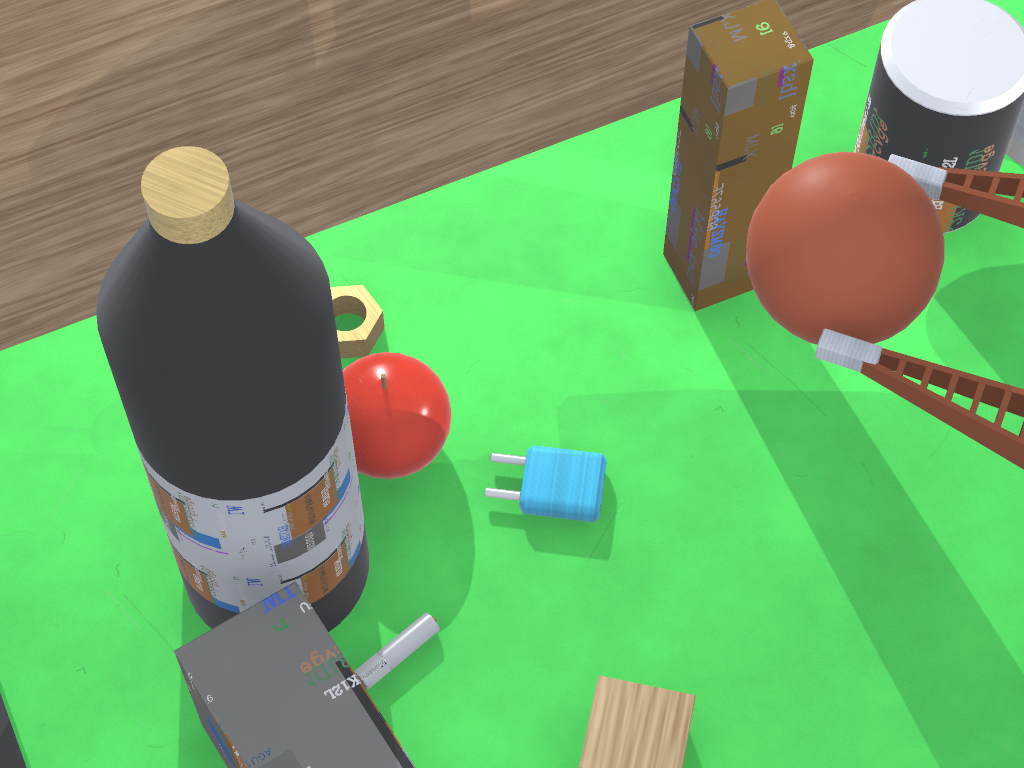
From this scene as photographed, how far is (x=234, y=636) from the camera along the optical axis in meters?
0.85

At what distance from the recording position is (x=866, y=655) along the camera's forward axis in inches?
37.23

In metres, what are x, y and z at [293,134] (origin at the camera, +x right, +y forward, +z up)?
(-0.146, 1.368, 0.167)

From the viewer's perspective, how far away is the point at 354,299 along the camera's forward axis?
3.361 feet

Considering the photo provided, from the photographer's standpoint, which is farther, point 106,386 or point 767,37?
point 106,386

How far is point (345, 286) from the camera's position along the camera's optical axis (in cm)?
102.5

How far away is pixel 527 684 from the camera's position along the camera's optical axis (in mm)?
939

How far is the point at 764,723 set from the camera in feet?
3.05

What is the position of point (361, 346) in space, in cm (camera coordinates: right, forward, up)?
(-7.5, 101.6, 1.9)

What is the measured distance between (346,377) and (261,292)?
0.763ft

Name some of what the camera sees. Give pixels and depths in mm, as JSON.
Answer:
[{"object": "box", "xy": [731, 143], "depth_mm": 917}, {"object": "ball", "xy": [845, 248], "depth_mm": 663}]

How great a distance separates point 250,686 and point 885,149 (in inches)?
16.44

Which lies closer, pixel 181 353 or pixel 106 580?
pixel 181 353

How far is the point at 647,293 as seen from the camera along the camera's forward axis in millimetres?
1043

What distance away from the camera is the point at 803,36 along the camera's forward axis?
1540 millimetres

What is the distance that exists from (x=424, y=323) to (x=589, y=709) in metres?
0.22

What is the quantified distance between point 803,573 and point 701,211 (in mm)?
178
